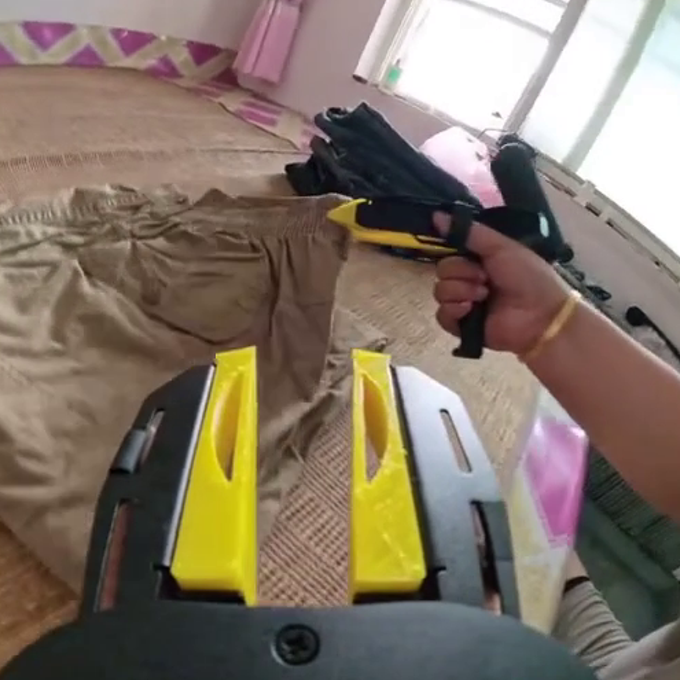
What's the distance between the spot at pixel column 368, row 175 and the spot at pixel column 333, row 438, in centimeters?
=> about 76.1 cm
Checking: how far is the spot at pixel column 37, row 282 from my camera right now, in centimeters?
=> about 42.9 cm
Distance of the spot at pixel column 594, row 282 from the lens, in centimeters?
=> about 190.6 cm
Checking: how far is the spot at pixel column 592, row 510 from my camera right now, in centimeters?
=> about 206.3 cm
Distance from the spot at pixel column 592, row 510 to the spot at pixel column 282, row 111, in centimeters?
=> about 327.2 cm
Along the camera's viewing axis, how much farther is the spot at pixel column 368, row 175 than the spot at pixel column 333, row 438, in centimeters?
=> about 50.9 cm
